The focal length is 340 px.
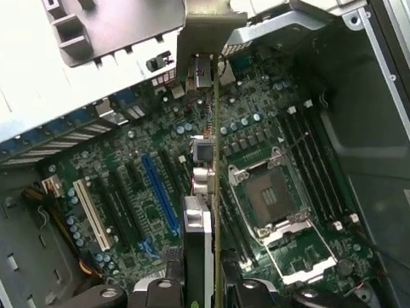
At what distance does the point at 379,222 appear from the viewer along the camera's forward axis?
14.76 inches

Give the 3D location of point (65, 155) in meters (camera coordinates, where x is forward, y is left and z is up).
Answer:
(0.377, 0.161, -0.002)

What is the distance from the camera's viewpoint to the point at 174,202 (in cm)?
38.9

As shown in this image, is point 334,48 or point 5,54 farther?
point 5,54

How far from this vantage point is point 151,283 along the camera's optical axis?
0.358ft

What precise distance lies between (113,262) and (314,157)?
0.266 m

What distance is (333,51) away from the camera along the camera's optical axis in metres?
0.320

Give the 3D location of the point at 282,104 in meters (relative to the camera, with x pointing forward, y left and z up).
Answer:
(0.397, -0.090, 0.058)

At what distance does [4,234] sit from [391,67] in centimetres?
33.2

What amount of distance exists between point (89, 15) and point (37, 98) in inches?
4.69

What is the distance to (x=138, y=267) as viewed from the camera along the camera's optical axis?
0.386 meters

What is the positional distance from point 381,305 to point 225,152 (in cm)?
27.8

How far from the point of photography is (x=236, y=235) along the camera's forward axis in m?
0.395

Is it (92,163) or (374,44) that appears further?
(92,163)

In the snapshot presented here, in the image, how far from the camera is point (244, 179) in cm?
39.4

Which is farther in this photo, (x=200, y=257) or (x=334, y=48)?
(x=334, y=48)

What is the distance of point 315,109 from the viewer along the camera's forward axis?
1.308 feet
